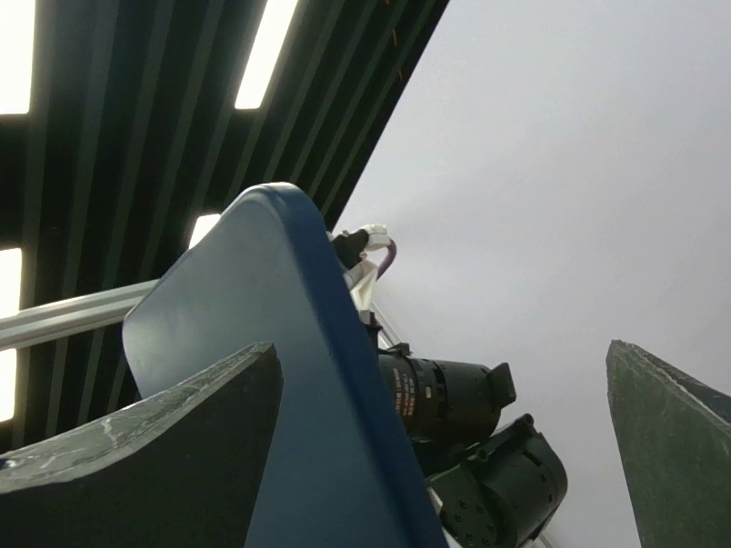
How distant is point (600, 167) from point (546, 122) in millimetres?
83

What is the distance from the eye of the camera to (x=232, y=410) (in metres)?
0.120

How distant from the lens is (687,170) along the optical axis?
21.01 inches

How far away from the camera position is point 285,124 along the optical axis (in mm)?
2644

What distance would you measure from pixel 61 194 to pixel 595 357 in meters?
2.175

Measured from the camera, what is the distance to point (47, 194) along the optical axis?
2274mm

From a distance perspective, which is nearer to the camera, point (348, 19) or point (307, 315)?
point (307, 315)

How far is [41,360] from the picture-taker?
3097 mm

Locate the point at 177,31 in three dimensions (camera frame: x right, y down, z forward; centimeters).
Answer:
(-61.8, -81.2, 207.0)

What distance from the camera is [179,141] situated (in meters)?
2.375

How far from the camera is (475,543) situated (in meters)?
0.375

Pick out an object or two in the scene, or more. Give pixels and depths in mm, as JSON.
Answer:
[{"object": "blue lid", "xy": [318, 447], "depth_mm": 187}]

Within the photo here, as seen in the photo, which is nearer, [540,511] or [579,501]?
[540,511]

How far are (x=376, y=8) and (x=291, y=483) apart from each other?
252.9cm

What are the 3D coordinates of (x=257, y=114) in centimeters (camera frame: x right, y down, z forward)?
(-43.7, -66.5, 253.2)

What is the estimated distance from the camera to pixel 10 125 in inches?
78.87

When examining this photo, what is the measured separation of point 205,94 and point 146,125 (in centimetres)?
25.4

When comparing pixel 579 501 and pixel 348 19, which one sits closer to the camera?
pixel 579 501
